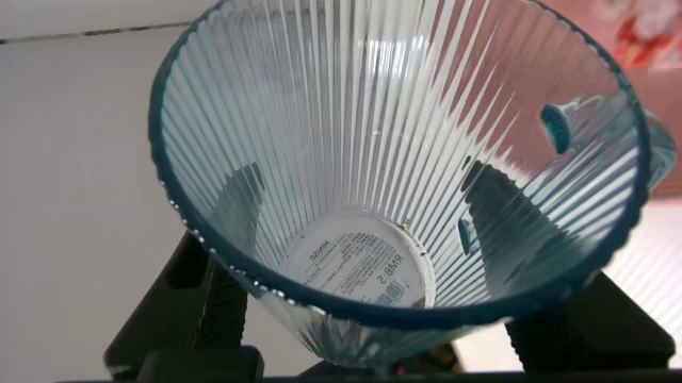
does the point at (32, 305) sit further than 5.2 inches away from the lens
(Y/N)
Y

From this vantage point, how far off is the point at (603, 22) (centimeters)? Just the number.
18.4

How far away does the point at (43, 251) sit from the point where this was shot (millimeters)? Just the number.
325

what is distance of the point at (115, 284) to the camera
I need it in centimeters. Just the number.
31.6

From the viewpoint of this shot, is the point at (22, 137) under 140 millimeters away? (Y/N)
N

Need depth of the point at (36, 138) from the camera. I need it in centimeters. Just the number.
35.8

